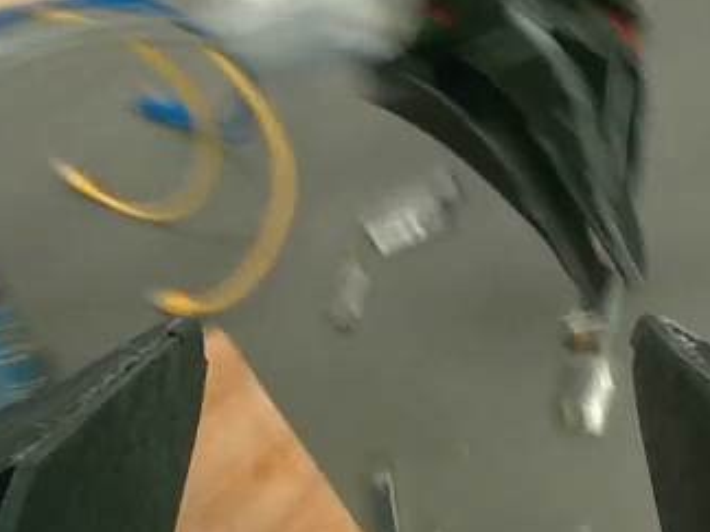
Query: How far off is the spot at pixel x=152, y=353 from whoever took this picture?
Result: 128 mm.
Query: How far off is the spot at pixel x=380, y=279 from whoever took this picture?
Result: 612 mm.
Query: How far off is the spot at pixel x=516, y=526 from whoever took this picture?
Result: 515 mm.
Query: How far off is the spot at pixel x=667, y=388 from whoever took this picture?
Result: 126 mm.
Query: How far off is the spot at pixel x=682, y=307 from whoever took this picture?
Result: 532 mm.
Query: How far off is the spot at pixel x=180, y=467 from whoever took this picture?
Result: 141 mm.
